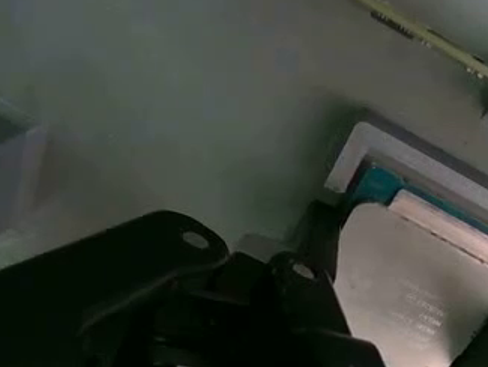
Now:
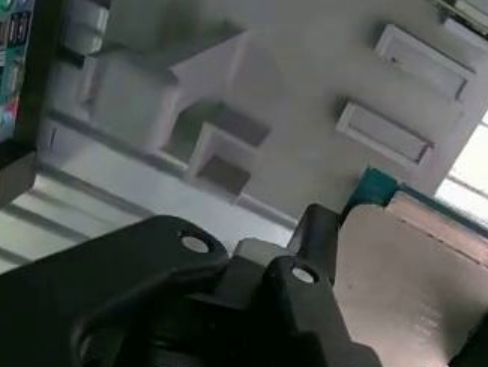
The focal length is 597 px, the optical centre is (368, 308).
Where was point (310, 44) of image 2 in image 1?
[182, 155]
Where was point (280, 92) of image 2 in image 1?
hidden
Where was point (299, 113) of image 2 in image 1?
hidden
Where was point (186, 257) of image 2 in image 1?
on the gripper
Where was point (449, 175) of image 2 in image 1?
out of view
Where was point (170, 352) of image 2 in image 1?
on the gripper
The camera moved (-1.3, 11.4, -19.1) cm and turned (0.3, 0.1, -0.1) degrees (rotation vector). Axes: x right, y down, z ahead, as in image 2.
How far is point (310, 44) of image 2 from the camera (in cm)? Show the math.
In image 1: (182, 155)
Lens distortion: small
Corrected for the turn = (182, 155) rotated by (-0.3, -0.1, 0.1) degrees = (181, 158)
Parallax in x = 181 - 310 = -129 px
Pixels from centre = 181 - 368 = -187 px
Depth = (focal length × move right - pixels from centre × move ahead) / parallax = (597 × (-1.3) - (-187) × (-19.1)) / (-129) = (-776.1 - 3571.7) / (-129) = -4347.8 / (-129) = 33.7 cm
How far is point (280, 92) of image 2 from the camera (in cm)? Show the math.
In image 1: hidden, so can't triangulate
Estimated depth ≈ 35.4 cm
